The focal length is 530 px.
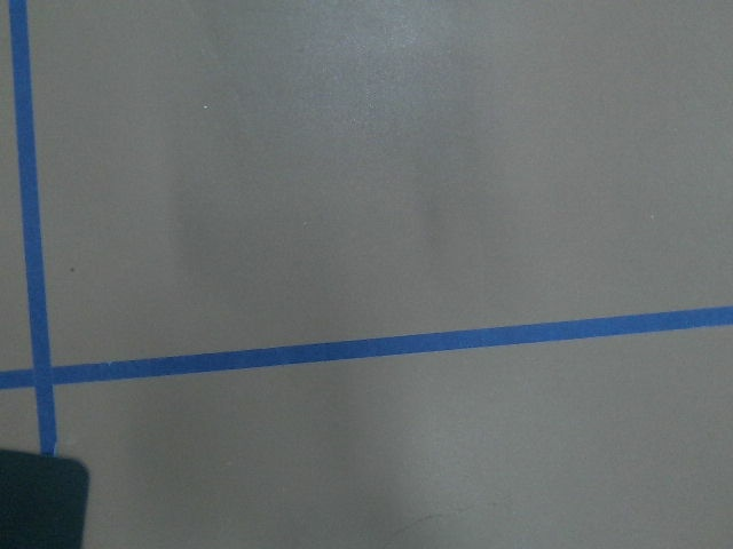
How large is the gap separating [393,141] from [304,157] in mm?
50

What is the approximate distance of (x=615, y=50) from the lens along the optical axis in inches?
11.37

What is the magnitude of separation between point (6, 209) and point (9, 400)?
0.11m

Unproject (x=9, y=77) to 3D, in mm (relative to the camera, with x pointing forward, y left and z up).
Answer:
(293, 199, 109)

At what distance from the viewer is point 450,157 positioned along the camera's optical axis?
290 mm

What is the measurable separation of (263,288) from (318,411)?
0.243 ft

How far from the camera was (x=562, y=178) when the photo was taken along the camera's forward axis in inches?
11.39

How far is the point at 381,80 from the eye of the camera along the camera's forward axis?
0.29 meters

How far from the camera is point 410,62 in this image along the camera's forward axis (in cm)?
29.1

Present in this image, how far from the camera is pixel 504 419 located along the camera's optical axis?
0.29m

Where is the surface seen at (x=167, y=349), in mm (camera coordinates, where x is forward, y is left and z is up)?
(292, 110, -43)

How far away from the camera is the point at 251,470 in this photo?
0.957ft

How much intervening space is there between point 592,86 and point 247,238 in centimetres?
20.7

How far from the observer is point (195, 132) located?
0.958 ft

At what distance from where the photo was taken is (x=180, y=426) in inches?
11.49

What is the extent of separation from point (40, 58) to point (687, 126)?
1.180 ft

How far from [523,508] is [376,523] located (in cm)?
8.2

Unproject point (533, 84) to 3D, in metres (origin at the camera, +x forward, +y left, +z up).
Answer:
(0.290, -0.091, 0.104)
